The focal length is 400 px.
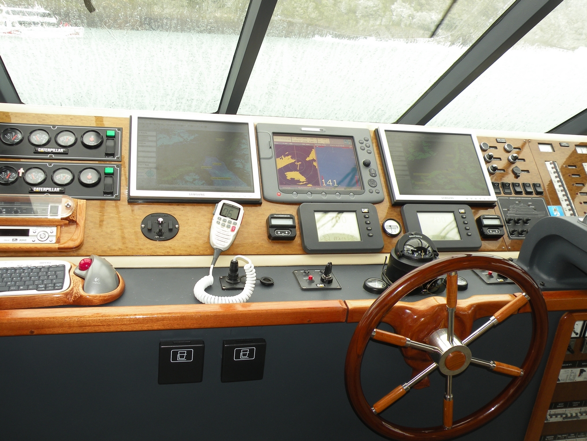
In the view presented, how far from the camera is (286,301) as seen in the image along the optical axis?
1143 mm

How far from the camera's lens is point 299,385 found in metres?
1.23

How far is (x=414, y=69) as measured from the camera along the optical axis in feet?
9.82

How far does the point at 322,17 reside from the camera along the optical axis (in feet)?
7.91

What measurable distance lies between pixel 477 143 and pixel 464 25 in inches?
45.4

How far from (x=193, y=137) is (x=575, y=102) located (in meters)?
3.56

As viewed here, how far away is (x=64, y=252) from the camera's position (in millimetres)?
1271

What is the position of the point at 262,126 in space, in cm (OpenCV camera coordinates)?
(-13, -38, 166)

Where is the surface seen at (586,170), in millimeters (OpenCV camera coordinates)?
(1477, -252, 2037)

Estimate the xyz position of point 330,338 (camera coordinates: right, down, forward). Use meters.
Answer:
(0.11, 0.35, 1.19)

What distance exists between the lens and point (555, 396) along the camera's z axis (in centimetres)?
148

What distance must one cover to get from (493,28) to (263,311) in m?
2.47

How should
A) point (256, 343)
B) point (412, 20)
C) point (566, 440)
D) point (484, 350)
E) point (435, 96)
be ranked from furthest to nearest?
1. point (435, 96)
2. point (412, 20)
3. point (566, 440)
4. point (484, 350)
5. point (256, 343)

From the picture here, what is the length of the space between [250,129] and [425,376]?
3.59 feet

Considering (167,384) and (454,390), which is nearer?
(167,384)

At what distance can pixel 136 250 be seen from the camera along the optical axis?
4.35 ft

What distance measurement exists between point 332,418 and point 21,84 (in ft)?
8.25

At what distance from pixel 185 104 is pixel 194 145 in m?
1.71

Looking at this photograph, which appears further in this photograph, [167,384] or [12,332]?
[167,384]

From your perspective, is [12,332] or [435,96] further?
[435,96]

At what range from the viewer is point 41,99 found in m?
2.68

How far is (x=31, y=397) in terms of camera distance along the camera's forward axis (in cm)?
104

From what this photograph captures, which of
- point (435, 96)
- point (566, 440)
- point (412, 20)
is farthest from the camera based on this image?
point (435, 96)
